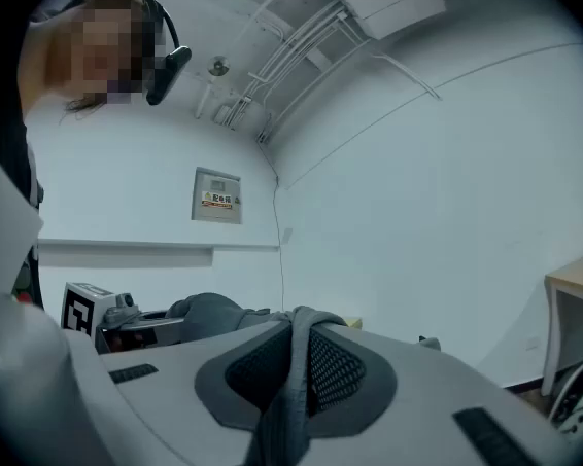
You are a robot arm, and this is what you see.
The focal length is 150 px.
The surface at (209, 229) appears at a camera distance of 1.21 meters.
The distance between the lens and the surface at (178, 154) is 1.22 meters.
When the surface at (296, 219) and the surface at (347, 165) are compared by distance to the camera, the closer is the surface at (347, 165).
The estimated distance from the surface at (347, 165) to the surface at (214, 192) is 1.23 meters.
